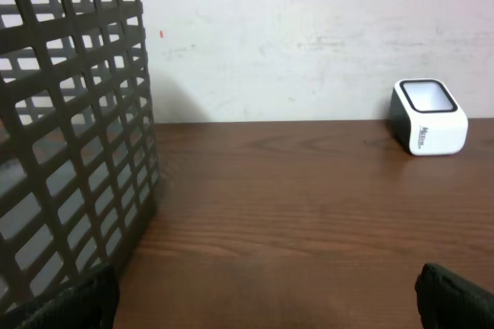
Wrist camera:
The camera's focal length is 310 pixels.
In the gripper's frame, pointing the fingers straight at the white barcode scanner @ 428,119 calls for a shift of 24.2 cm right and 5.9 cm down.
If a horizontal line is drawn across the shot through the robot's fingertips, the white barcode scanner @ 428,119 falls above it.
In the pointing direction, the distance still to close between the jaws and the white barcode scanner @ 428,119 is 37.4 cm.
